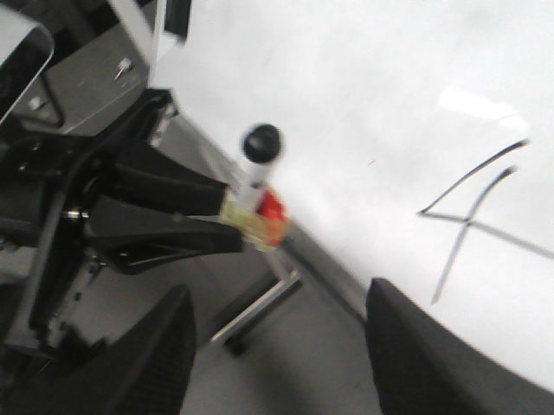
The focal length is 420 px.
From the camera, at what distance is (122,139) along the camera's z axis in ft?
0.778

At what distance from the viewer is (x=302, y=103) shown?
0.416 metres

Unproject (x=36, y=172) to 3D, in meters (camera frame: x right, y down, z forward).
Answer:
(-0.121, -0.013, 0.213)

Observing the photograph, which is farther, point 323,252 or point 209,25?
point 209,25

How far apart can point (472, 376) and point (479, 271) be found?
0.205m

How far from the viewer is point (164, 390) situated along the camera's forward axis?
8.9cm

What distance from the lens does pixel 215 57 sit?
1.933ft

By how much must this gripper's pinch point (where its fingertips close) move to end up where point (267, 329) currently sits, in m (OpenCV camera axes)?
(-0.043, 0.407, 1.301)

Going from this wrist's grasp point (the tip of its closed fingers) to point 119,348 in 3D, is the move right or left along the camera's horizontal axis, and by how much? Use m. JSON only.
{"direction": "left", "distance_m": 0.031}

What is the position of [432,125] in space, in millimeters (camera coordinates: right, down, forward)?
(101, -48, 283)

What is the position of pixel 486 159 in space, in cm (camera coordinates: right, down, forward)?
(12.1, -2.3, 25.2)

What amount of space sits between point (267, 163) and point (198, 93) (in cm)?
50.1

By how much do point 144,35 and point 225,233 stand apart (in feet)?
2.519

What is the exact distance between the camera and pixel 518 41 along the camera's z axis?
0.770ft

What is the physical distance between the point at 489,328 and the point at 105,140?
24.2 centimetres

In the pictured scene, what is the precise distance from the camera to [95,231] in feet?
0.680

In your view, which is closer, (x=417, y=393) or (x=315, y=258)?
(x=417, y=393)

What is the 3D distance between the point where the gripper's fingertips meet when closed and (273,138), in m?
0.079

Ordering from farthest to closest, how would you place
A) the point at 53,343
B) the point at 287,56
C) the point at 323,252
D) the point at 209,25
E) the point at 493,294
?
the point at 209,25, the point at 287,56, the point at 323,252, the point at 493,294, the point at 53,343

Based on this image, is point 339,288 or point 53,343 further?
point 339,288

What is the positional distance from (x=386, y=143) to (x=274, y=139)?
167 millimetres

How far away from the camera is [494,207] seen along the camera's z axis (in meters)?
0.247

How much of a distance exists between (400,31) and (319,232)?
17.8 cm

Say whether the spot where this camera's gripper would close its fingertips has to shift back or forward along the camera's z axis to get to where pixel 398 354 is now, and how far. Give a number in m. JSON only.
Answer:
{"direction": "back", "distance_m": 0.027}

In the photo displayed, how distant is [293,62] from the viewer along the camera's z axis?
1.425 ft

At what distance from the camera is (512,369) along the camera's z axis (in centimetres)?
23.9

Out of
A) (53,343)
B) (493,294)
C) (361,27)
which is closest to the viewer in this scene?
(53,343)
